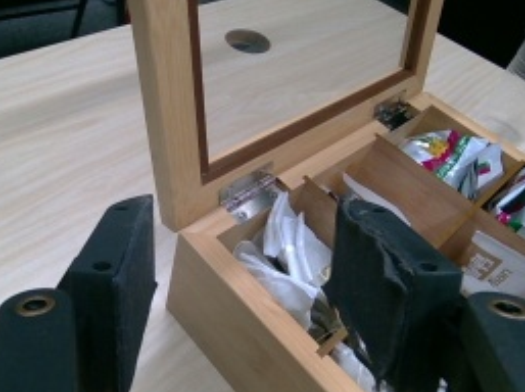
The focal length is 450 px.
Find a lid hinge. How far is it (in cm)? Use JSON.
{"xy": [248, 194], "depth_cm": 22.7}
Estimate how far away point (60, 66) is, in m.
0.40
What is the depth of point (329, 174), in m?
0.26
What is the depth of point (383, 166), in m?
0.27
